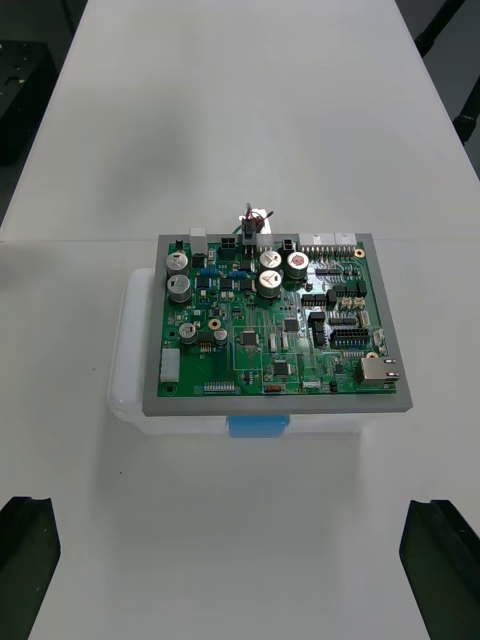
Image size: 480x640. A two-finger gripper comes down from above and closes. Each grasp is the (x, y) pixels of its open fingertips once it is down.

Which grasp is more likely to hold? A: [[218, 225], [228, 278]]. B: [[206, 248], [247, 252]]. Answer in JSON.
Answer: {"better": "A", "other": "blocked"}

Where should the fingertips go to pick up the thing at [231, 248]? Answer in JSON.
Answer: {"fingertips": [[228, 232], [228, 269]]}

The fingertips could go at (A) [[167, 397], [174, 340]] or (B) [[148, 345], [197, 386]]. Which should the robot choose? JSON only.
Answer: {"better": "B", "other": "blocked"}

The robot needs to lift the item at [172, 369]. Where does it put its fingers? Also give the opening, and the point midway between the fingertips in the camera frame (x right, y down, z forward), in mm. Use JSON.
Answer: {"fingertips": [[147, 367], [195, 367]], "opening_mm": 35, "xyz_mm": [-46, 34, 287]}

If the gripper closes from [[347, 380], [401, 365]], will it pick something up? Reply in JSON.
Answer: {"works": true}

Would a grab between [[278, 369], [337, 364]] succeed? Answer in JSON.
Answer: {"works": false, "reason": "misses"}

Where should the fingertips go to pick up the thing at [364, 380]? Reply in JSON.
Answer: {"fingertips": [[370, 348], [380, 400]]}

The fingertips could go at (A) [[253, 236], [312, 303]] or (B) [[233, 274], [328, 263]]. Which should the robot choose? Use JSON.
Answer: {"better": "B", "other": "blocked"}

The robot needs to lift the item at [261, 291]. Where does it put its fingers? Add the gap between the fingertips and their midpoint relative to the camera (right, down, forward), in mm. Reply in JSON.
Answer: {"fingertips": [[228, 286], [327, 259]], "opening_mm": 88, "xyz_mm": [37, -40, 325]}

